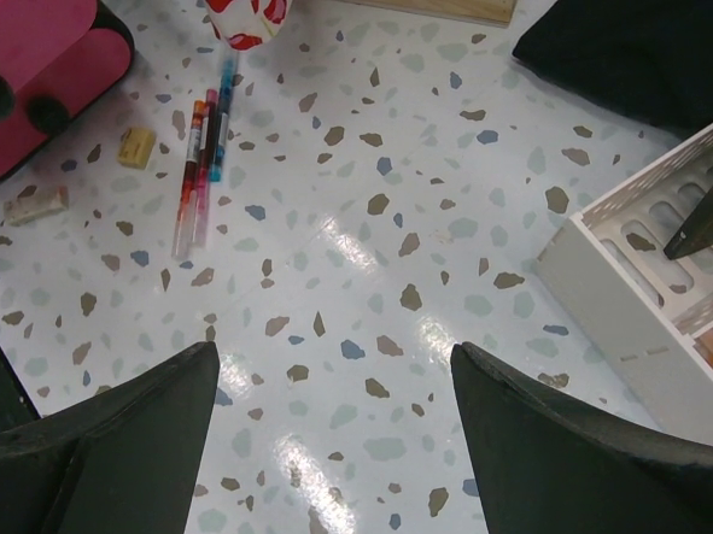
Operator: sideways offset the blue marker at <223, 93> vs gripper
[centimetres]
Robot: left 9.5 centimetres
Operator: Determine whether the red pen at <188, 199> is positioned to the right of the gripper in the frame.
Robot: no
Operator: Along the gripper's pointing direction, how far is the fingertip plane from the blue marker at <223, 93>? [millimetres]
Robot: about 309 millimetres
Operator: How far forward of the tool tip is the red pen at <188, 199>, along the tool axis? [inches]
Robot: about 8.8 inches
